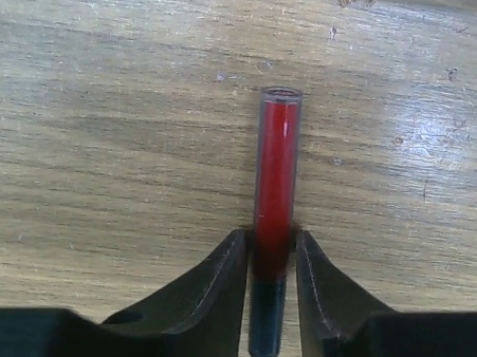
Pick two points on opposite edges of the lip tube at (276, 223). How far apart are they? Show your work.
True size ≈ 1.3 cm
Edge pixels: (254, 222), (292, 225)
Size in the image = sqrt((292 - 254)^2 + (225 - 222)^2) = 38 px
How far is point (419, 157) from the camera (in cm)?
14.1
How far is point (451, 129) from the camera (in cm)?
13.7
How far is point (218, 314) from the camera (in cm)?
9.5
